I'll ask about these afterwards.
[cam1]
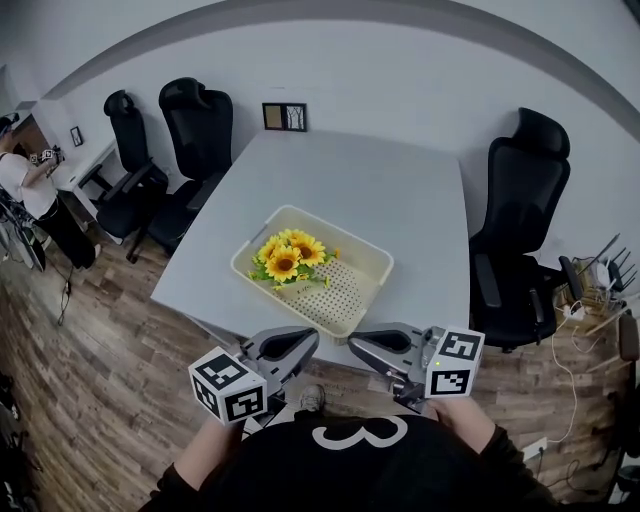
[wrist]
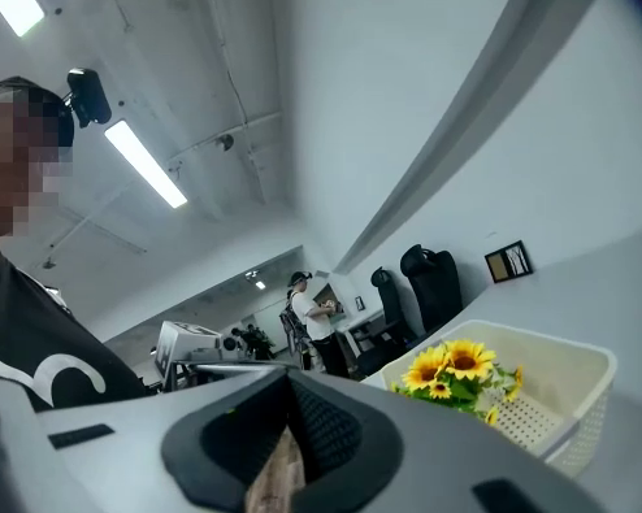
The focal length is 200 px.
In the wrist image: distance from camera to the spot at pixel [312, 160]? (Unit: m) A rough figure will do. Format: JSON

{"estimate_m": 1.7}

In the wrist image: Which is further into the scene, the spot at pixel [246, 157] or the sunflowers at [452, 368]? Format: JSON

{"estimate": "spot at pixel [246, 157]"}

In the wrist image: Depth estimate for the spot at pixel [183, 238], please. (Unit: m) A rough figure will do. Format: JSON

{"estimate_m": 2.6}

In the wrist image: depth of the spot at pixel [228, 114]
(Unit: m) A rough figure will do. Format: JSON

{"estimate_m": 1.6}

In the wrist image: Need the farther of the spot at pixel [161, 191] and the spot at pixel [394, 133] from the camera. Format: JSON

{"estimate": "spot at pixel [161, 191]"}

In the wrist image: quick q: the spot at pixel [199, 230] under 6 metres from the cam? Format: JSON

{"estimate": true}

